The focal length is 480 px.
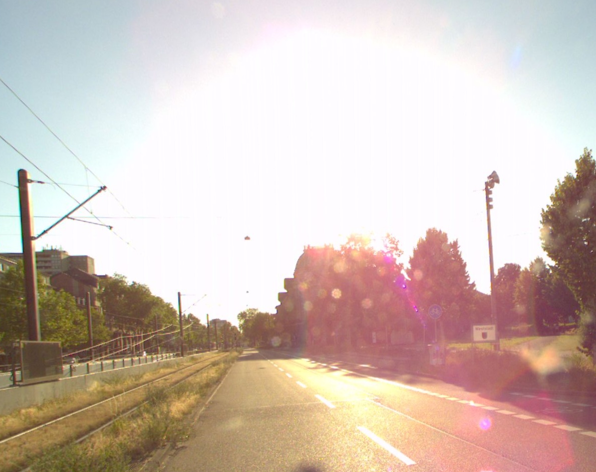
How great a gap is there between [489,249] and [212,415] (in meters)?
25.9

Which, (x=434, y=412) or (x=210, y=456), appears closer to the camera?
(x=210, y=456)

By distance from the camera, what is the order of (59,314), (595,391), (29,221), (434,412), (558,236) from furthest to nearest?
(59,314)
(29,221)
(558,236)
(595,391)
(434,412)

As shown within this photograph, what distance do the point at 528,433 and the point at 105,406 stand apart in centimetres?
1259

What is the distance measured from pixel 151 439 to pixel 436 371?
13.6 m

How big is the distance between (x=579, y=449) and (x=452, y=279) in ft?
71.7

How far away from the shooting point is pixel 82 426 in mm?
11285

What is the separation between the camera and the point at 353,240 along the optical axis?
81039mm

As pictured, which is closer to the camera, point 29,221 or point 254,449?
point 254,449

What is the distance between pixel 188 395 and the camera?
13.7 meters

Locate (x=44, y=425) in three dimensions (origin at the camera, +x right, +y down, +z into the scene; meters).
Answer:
(-5.71, 4.44, 12.59)

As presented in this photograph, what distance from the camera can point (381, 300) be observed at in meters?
41.6

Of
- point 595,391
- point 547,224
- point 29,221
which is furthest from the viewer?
point 29,221

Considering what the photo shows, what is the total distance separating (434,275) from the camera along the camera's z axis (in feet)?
88.9

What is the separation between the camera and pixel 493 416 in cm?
841

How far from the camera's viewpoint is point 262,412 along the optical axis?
11331 millimetres

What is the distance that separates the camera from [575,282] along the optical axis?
14539 millimetres

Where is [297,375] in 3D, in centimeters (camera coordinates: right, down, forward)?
(1, 673, 2407)

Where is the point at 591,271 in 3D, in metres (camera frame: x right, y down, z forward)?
(9.05, 0.86, 13.52)

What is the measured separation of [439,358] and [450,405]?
30.9 feet

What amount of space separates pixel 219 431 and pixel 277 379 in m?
13.2

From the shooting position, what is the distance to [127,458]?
191 inches

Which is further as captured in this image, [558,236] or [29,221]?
[29,221]
